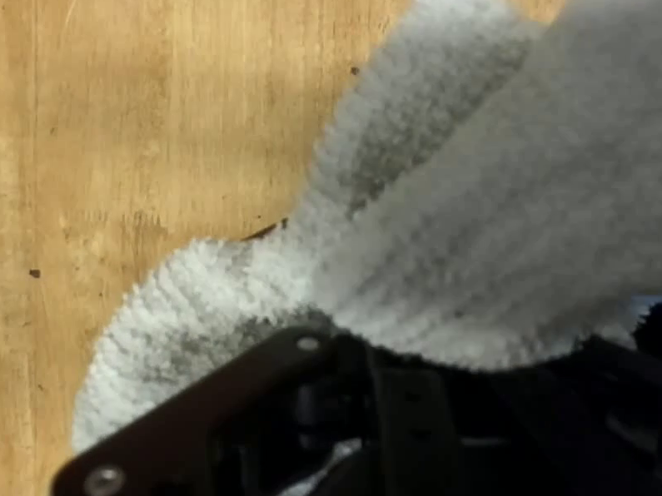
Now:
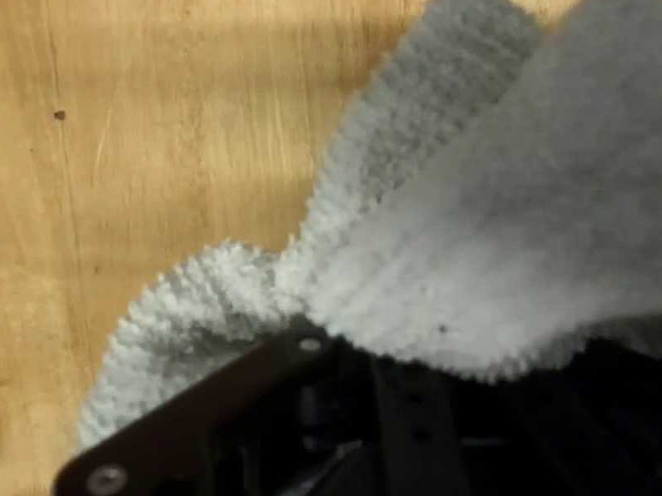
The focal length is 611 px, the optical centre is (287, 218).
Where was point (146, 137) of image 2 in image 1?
[116, 3]
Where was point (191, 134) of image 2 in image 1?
[159, 3]
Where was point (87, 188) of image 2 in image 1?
[52, 49]
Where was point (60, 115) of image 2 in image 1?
out of view
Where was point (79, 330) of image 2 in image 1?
[27, 191]
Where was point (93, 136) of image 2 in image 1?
out of view
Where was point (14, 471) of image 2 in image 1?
out of view
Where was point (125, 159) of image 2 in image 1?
[93, 23]
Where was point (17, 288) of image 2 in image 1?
out of view
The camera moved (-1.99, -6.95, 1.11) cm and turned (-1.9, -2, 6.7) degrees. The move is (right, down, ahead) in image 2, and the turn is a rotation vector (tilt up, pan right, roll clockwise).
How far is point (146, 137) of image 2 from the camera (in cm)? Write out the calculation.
Same point in image 1: (116, 3)
Lens distortion: small
Without the rotation = (116, 3) rotated by (1.9, 2, -6.7) degrees = (112, 3)
Parallax in y = 3 - 137 = -134 px
Pixels from centre = 3 - 218 = -215 px
Depth = (focal length × move down - pixels from centre × move ahead) / parallax = (611 × (-6.95) - (-215) × 1.11) / (-134) = (-4246.45 - (-238.65)) / (-134) = -4007.8 / (-134) = 29.9 cm
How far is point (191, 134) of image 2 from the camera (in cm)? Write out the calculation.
Same point in image 1: (159, 3)
Lens distortion: small
Without the rotation = (159, 3) rotated by (1.9, 2, -6.7) degrees = (154, -3)
Parallax in y = -3 - 134 = -137 px
Pixels from centre = -3 - 218 = -221 px
Depth = (focal length × move down - pixels from centre × move ahead) / parallax = (611 × (-6.95) - (-221) × 1.11) / (-137) = (-4246.45 - (-245.31)) / (-137) = -4001.14 / (-137) = 29.2 cm
